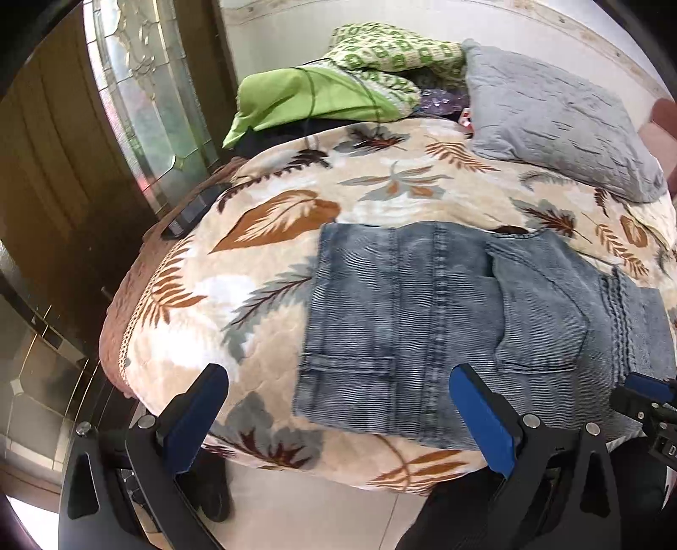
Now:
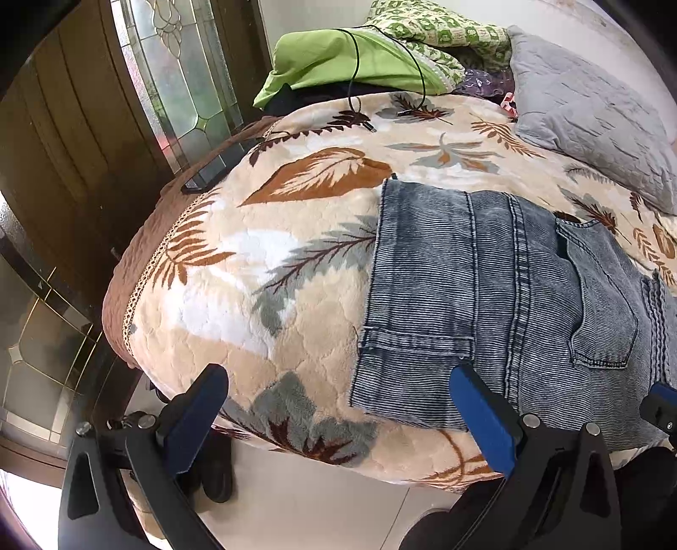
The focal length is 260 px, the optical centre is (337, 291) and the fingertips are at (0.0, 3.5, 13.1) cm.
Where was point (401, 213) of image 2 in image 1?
[334, 255]
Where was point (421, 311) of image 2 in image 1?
[347, 338]
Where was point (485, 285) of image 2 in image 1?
[405, 311]
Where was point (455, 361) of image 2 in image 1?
[376, 378]
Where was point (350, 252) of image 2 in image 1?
[297, 291]
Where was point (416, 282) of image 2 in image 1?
[344, 314]
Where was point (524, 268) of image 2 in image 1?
[442, 292]
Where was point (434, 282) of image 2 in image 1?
[359, 313]
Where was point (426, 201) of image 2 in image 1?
[356, 241]
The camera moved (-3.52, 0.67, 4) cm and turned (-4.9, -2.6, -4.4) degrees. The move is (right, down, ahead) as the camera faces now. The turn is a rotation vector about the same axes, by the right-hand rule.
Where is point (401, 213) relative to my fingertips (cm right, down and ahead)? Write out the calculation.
Match in image 1: (334, 255)
Lens distortion: too large to triangulate
Estimated depth ≈ 17.5 cm
Right of the camera ≈ 4.5 cm
Down from the camera ≈ -5.6 cm
Offset = (right, down, depth) - fingertips = (4.5, -5.6, 17.5) - (0.0, 3.5, 13.1) = (4.5, -9.1, 4.4) cm
Between the fingers? no
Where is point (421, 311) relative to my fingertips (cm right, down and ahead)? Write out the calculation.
Match in image 1: (347, 338)
Lens distortion: small
With the camera's turn undone = (347, 338) rotated by (4.9, 2.6, 4.4) degrees = (356, 317)
Shift in x = 356 - 421 = -65 px
Pixels from centre = 356 - 337 = 19 px
Depth = (focal length * move right - pixels from centre * move ahead) / shift = (260 * (-3.52) - 19 * 4) / (-65) = (-915.2 - 76) / (-65) = -991.2 / (-65) = 15.2 cm
Right of the camera ≈ 5.1 cm
Down from the camera ≈ 1.2 cm
Offset = (right, down, depth) - fingertips = (5.1, 1.2, 15.2) - (0.0, 3.5, 13.1) = (5.1, -2.3, 2.1) cm
Between the fingers? no
